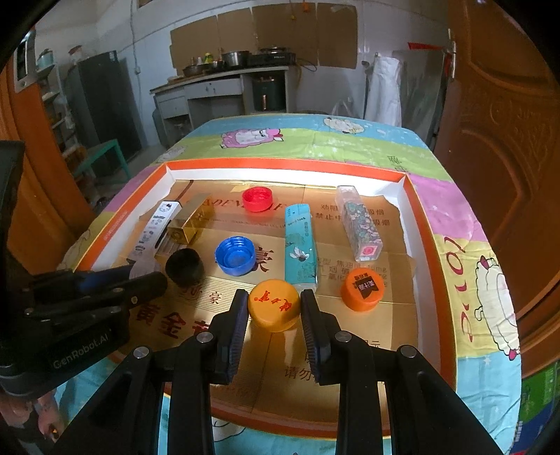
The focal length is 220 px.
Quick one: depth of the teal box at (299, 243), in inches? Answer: approximately 6.3 in
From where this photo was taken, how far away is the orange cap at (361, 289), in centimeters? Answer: approximately 13.1 cm
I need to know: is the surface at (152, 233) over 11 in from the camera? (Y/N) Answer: N
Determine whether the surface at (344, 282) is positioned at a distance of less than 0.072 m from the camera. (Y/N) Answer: N
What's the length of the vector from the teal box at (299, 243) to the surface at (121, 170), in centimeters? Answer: approximately 233.3 cm
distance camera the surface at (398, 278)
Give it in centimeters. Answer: approximately 14.6 cm
